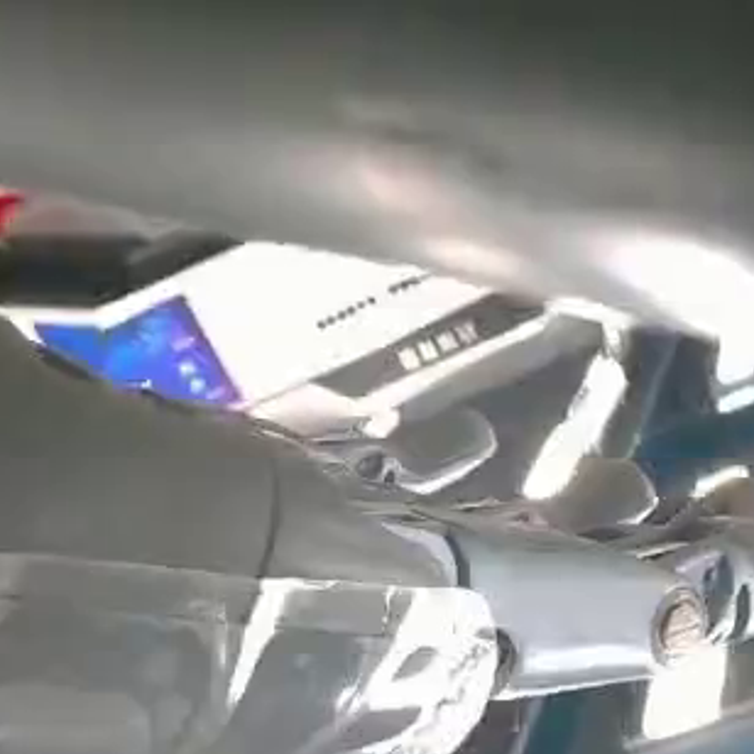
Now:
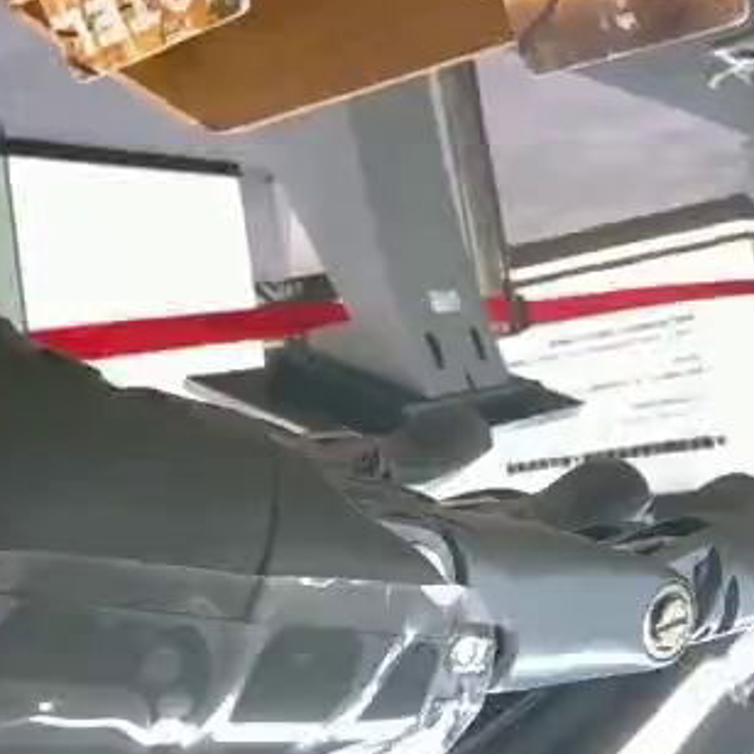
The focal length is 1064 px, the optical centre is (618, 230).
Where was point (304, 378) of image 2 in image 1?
[20, 266]
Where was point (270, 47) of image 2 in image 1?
out of view
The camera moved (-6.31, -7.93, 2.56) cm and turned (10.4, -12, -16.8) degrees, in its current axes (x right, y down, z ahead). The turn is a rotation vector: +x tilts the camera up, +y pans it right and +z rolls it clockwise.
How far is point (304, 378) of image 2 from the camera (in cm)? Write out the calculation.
Match in image 1: (20, 266)
Lens distortion: small
Without the rotation = (20, 266) rotated by (-10.4, 12, 16.8) degrees = (267, 317)
Disparity in y = 317 - 378 = -61 px
Pixels from centre = 317 - 230 = 87 px
Depth = (focal length * move down - pixels from centre * move ahead) / disparity = (1064 * (-7.93) - 87 * 2.56) / (-61) = (-8437.52 - 222.72) / (-61) = -8660.24 / (-61) = 142.0 cm
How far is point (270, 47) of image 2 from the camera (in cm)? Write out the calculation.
Match in image 1: out of view, so can't triangulate
Depth by eye ≈ 26.6 cm
